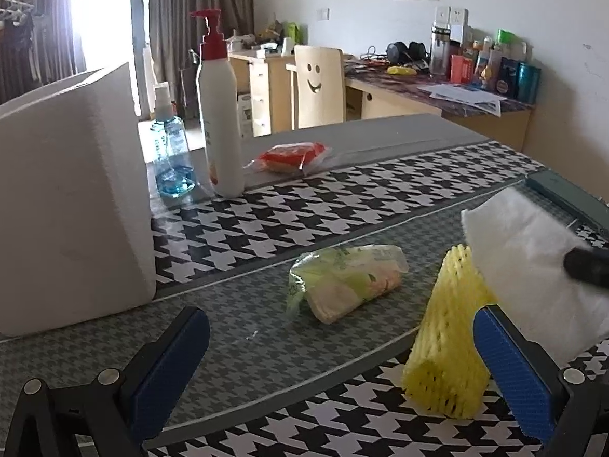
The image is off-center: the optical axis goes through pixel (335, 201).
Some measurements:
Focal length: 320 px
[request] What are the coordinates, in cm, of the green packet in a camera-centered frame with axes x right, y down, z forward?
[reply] (-0.3, 4.0, 20.3)
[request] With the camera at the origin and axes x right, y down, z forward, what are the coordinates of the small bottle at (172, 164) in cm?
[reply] (-18.3, -5.6, 31.2)
